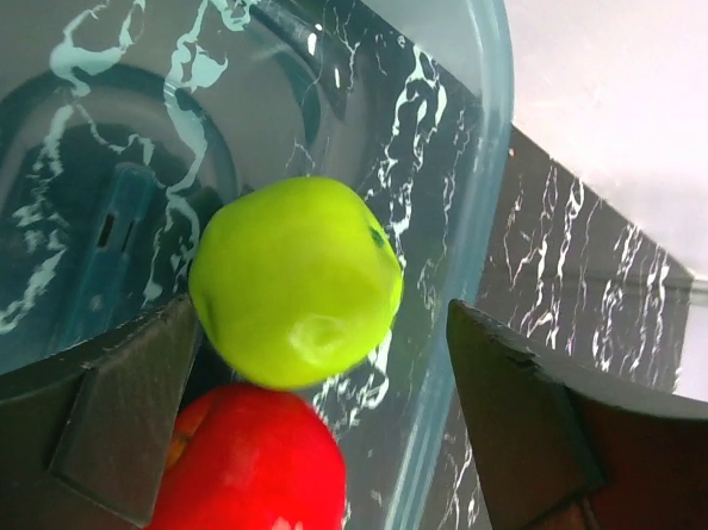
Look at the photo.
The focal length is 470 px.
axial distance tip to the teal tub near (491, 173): 17 centimetres
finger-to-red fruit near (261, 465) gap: 6 centimetres
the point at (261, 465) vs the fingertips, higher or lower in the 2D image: lower
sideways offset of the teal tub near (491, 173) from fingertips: right by 12 centimetres
